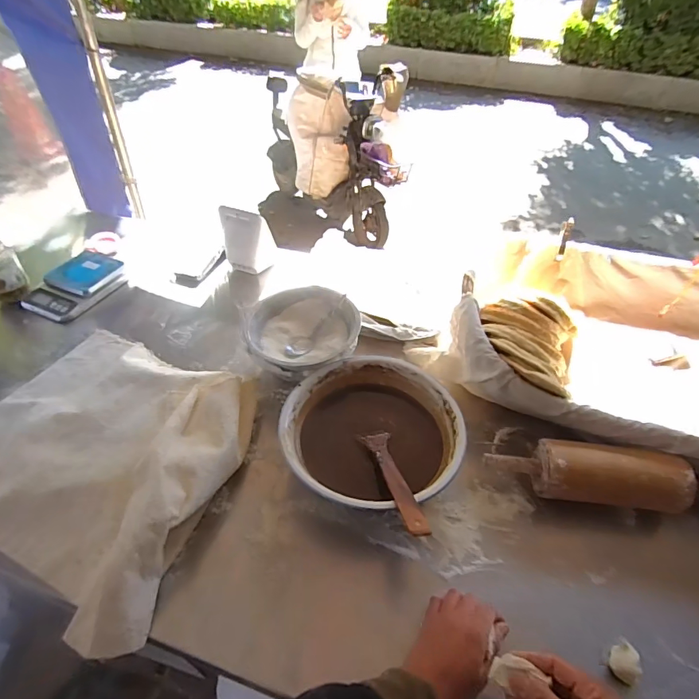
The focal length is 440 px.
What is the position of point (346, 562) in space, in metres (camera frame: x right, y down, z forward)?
(-0.004, 0.272, 0.559)

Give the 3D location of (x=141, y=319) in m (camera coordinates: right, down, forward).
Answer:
(-0.408, -0.060, 0.858)

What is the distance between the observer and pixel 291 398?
2.089 ft

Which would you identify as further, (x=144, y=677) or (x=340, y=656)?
(x=144, y=677)

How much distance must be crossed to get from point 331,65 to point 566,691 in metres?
2.839

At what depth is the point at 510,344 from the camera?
0.658 m

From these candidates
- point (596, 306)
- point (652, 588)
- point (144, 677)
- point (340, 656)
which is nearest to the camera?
point (340, 656)

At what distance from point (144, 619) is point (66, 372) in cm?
44.7

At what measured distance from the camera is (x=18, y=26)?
4.197ft

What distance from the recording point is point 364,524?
58.1 centimetres

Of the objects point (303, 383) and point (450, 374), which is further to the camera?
point (450, 374)

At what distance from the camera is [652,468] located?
0.565 meters

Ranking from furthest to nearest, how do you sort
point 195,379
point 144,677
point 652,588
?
point 144,677 > point 195,379 > point 652,588

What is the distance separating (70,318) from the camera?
84.1 cm

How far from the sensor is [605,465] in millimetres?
568

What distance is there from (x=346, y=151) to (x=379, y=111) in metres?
0.268

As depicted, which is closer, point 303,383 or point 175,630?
point 175,630

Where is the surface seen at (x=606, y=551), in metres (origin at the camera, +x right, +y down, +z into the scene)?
(0.332, 0.261, 0.566)

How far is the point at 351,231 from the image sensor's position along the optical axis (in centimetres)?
272.3

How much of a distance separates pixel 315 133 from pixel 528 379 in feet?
7.392

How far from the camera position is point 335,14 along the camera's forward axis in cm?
225.2

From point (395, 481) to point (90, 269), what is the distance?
2.501ft

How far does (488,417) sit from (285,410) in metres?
0.331
